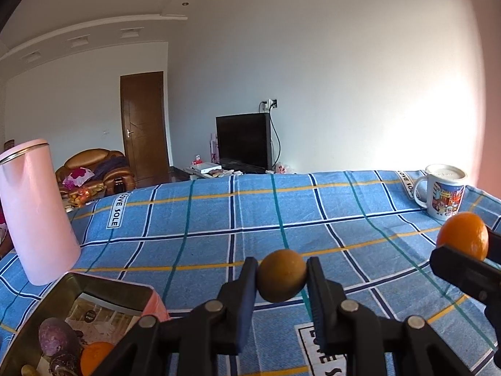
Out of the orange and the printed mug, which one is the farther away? the printed mug
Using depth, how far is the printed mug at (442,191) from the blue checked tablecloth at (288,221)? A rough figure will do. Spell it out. three hundred three millimetres
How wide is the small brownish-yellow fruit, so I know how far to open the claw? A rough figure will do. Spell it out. twenty-four millimetres
